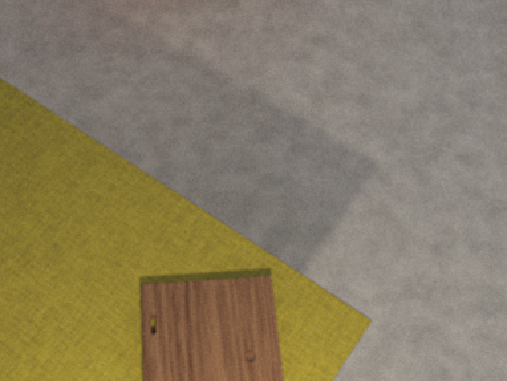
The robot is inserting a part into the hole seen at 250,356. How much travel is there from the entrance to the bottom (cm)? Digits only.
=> 0.5
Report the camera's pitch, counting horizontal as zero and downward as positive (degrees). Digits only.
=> 60
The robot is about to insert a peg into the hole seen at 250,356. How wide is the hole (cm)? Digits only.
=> 1.6
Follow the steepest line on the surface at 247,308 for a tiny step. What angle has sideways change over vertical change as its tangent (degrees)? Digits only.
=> 90
